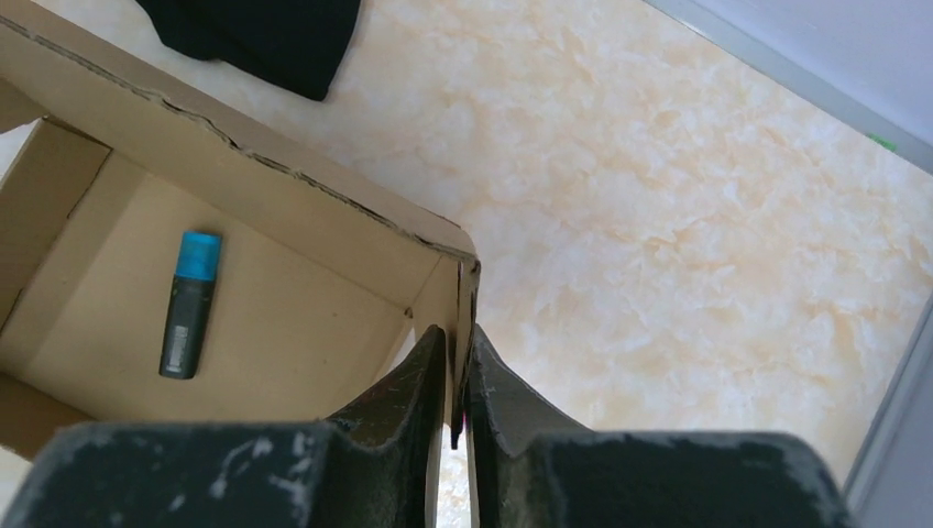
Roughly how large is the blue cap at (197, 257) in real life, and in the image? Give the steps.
Real span: about 3.2 cm
Edges: (194, 278), (202, 234)
Span in pixels = sqrt((202 - 194)^2 + (278 - 234)^2) = 45 px
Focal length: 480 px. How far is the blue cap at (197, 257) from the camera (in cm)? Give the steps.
Depth = focal length * real span / span in pixels = 480 * 3.2 / 45 = 34.1 cm
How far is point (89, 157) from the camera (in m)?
0.33
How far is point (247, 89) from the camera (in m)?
0.36
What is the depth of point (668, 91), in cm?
39.1
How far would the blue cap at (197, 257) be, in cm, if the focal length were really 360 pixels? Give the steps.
Depth = focal length * real span / span in pixels = 360 * 3.2 / 45 = 25.6 cm
